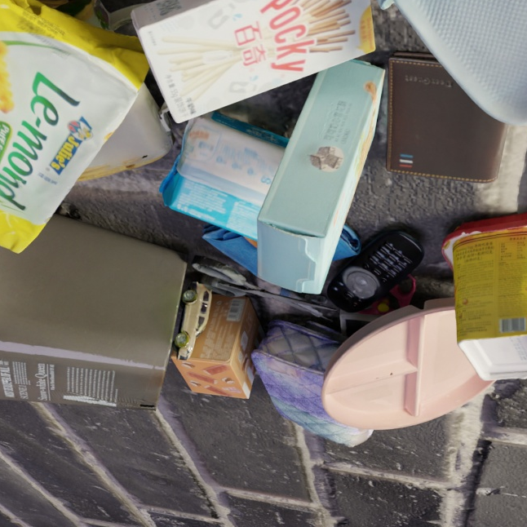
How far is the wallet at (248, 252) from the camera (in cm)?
76.1
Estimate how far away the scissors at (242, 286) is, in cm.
84.3
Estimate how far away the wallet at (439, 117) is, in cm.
59.8
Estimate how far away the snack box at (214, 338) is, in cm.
92.0
